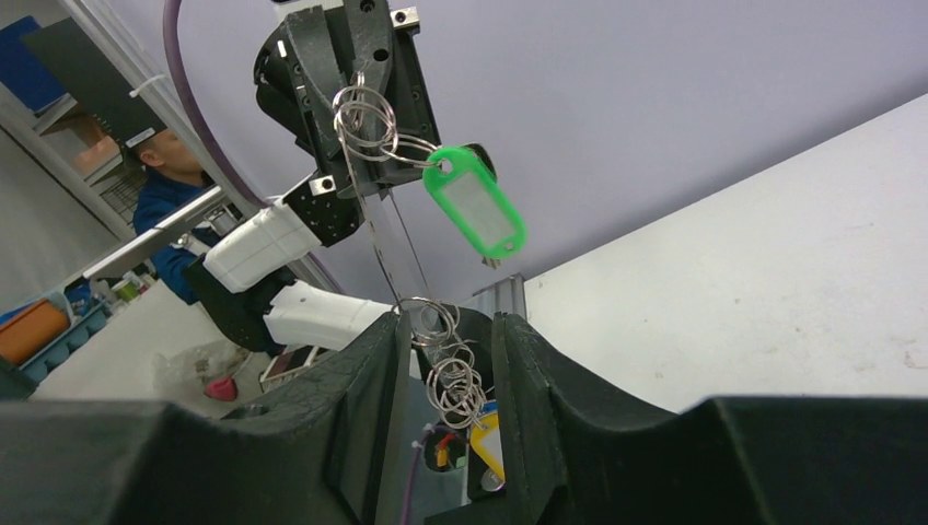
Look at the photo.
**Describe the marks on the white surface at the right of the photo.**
Faint scuffs and small specks

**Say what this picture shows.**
A robot arm's gripper holds metal rings with a green-framed key tag, while the dark fingers of the camera's own gripper reach in from below.

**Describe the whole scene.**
The tilted view shows a black and white robot arm with metal rings and a green tag at its gripper, above the dark gripper fingers in the foreground. A white surface and a pale lavender-grey wall fill the right side. On the left, a person in dark blue clothing is near shelves and a cluttered table with an orange object in a blue-green container.

**How far should the jaws open to grab the green tag @ 476,202, in mm? Leave out the unit.**
22

**The green tag @ 476,202 — how long is it, in mm? Leave out the unit.**
47

